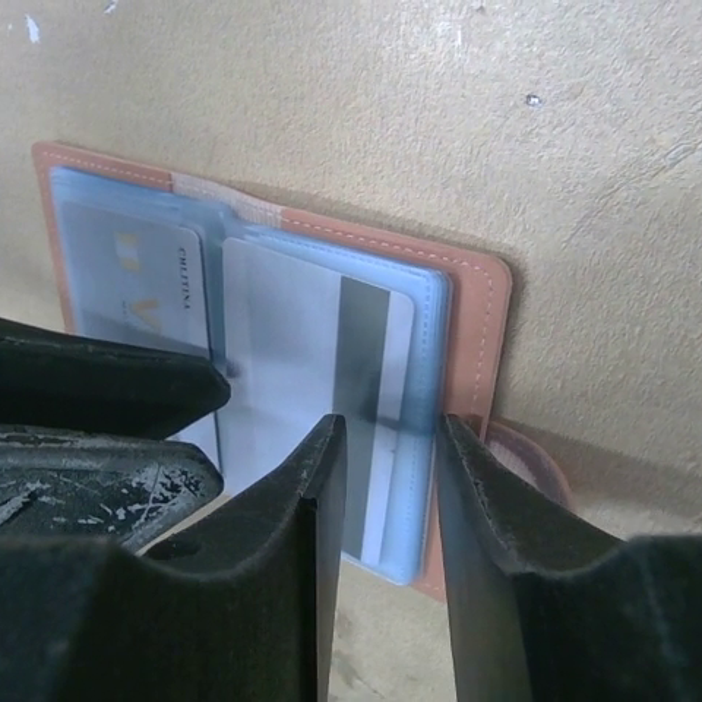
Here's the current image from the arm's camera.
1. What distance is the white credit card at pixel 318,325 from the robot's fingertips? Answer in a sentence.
That's about 3.1 cm.
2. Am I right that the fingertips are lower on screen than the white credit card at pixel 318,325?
Yes.
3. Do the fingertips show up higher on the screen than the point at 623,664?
Yes.
